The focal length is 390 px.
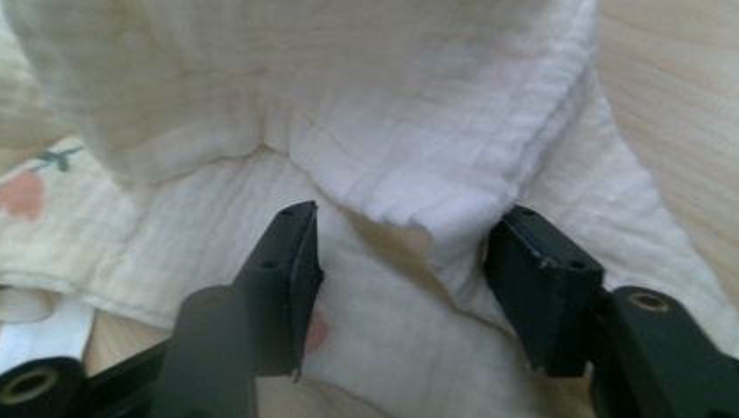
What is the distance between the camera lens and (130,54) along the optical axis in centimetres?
8.2

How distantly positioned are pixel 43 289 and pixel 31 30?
0.072m

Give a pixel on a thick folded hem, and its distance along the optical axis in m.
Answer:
(412, 201), 0.088 m

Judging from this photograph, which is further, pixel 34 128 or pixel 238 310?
pixel 34 128

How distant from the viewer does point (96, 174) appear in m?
0.101

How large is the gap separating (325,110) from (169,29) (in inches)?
1.60

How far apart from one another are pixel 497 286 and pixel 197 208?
0.254ft

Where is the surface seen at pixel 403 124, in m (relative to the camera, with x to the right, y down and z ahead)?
(0.009, -0.022, 0.099)

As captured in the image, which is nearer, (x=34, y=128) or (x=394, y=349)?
(x=394, y=349)

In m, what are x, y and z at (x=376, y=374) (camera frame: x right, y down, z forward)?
(0.002, 0.043, 0.100)

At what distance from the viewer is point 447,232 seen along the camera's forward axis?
0.081 meters

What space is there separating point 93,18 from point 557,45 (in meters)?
0.101

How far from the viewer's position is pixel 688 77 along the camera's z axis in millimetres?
127

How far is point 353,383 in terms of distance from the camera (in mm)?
100

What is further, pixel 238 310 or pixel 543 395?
pixel 543 395

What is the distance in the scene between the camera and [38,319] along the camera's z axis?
11.4 cm

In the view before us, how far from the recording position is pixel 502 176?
0.286 feet

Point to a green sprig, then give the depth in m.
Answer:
[62,160], 0.101 m

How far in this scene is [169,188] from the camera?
0.103 metres
